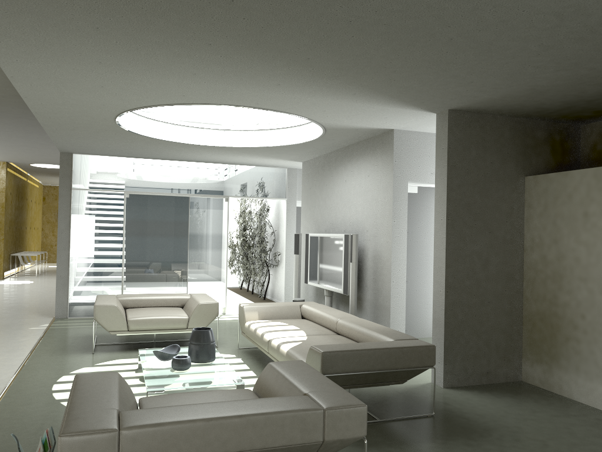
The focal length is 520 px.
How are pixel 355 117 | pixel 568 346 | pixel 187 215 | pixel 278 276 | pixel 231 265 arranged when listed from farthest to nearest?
pixel 231 265 → pixel 278 276 → pixel 187 215 → pixel 355 117 → pixel 568 346

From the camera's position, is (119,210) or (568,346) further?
(119,210)

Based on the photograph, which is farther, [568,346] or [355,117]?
[355,117]

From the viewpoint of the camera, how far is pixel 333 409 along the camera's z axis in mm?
2650

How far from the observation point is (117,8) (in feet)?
9.66

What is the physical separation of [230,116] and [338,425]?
4.99m

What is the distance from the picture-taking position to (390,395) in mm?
4771

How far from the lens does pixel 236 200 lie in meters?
13.8

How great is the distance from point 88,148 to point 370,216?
14.9 ft

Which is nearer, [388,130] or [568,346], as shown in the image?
[568,346]

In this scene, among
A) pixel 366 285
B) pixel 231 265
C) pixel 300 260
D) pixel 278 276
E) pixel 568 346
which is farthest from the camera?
pixel 231 265

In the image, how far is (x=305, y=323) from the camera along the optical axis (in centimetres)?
597

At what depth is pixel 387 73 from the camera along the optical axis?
157 inches

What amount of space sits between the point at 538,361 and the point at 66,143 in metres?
6.75

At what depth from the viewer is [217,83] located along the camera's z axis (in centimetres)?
437

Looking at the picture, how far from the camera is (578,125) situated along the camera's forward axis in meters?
5.64

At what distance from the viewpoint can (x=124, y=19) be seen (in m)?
3.10

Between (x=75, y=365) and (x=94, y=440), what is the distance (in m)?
3.68

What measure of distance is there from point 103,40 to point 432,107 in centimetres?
301

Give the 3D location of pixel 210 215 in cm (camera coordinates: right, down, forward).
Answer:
(-161, -19, 927)

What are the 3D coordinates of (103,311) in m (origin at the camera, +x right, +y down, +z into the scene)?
(-2.32, 1.00, 6.13)

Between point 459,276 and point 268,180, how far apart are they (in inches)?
206

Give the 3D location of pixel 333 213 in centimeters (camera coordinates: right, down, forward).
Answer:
(48, -18, 767)
